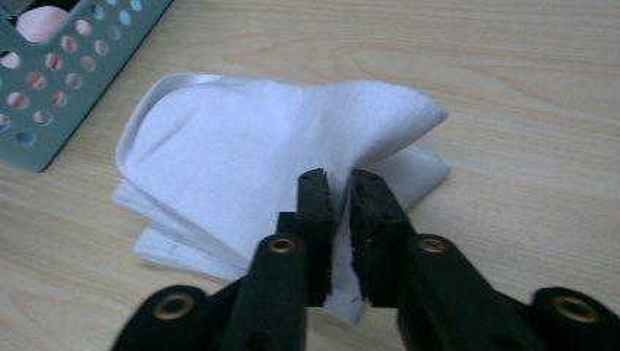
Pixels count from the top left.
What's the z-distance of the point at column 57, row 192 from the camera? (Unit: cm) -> 18.9 centimeters.
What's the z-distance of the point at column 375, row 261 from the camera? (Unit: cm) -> 7.5 centimeters.
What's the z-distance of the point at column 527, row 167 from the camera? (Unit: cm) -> 15.3 centimeters.
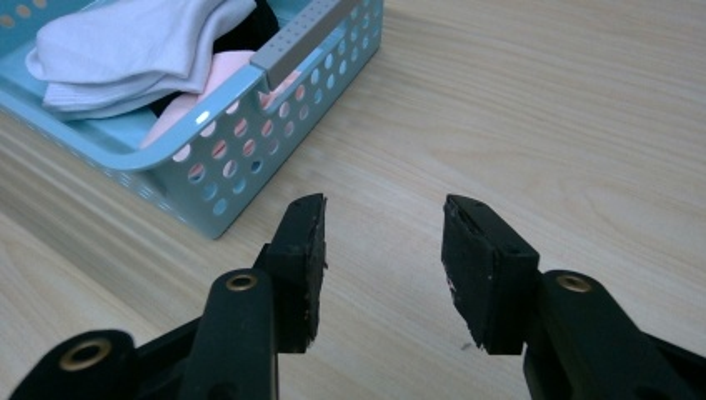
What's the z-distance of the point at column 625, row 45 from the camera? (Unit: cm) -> 26.5 centimeters.
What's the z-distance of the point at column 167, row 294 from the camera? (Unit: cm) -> 18.5 centimeters.
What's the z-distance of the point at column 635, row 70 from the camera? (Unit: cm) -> 25.1 centimeters.
